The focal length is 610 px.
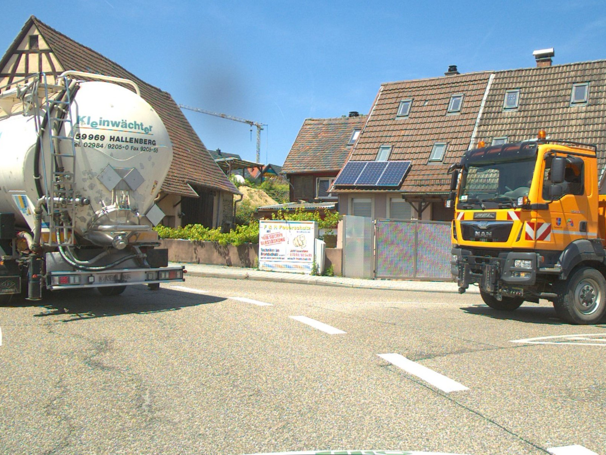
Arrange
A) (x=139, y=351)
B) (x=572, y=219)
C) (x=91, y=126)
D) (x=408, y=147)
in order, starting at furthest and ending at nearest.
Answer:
(x=408, y=147) > (x=572, y=219) > (x=91, y=126) > (x=139, y=351)

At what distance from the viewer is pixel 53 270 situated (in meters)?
9.43

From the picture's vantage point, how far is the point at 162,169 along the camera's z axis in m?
10.4

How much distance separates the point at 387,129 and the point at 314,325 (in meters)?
19.5

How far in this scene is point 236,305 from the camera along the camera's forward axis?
36.1ft

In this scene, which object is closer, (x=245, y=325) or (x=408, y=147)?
(x=245, y=325)

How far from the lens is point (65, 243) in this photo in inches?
380

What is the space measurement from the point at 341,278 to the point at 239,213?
18.9 meters

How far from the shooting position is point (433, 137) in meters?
25.7

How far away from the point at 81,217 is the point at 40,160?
40.3 inches

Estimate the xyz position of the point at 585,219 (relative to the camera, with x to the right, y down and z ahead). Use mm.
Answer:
(4849, -126, 10298)

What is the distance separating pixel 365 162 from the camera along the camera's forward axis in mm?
26311

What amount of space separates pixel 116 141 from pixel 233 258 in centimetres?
1089

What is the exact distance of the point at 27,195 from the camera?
987cm

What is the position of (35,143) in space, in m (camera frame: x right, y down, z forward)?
(-4.01, -1.19, 9.35)

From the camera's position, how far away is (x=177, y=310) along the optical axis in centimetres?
1054

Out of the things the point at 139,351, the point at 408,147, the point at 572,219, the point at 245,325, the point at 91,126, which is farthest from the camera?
the point at 408,147

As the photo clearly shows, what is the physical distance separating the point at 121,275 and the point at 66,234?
3.57 feet

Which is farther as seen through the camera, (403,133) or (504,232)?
(403,133)

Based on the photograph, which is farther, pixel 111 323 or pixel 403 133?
pixel 403 133

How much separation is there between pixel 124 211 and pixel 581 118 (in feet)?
63.2

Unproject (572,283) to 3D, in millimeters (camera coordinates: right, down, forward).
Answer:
(4570, 913, 10188)

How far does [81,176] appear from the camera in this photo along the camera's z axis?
9553mm
